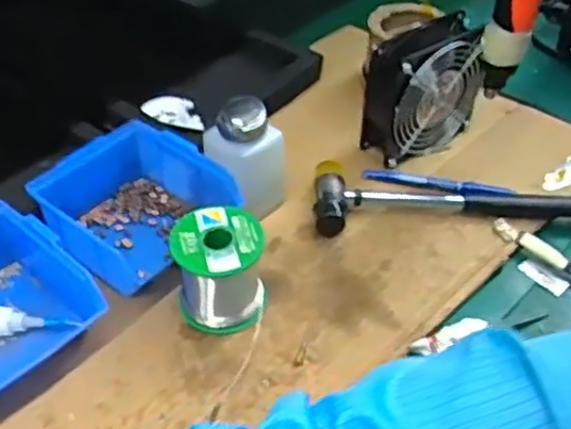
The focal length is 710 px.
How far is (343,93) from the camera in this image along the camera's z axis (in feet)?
2.41

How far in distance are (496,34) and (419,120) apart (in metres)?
0.11

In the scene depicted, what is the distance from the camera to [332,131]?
725 millimetres

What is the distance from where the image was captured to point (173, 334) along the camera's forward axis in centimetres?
53.9

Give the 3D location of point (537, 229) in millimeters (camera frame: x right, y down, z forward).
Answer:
(218, 13, 617)

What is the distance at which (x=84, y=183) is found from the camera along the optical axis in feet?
2.00

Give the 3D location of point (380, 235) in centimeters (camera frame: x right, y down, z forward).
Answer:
(8.1, 1.8, 60.9)

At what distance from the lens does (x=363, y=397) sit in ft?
1.02

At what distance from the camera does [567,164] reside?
0.67 meters

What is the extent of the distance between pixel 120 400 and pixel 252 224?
0.16 metres

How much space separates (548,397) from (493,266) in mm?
299

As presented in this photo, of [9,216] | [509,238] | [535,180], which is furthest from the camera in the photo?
[535,180]

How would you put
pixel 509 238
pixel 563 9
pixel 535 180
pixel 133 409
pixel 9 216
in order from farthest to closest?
pixel 563 9, pixel 535 180, pixel 509 238, pixel 9 216, pixel 133 409

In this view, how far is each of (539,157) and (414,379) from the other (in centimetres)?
42.8

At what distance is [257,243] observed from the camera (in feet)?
1.68

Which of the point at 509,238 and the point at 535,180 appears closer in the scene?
the point at 509,238

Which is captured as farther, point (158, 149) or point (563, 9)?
point (563, 9)

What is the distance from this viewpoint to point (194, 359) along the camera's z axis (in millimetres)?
522

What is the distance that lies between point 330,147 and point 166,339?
10.92 inches

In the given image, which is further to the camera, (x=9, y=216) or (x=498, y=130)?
(x=498, y=130)

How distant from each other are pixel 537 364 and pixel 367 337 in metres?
0.24

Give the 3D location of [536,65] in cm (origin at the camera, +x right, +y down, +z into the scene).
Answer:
(27.7, -16.4, 78.6)

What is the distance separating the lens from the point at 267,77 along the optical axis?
2.480 feet
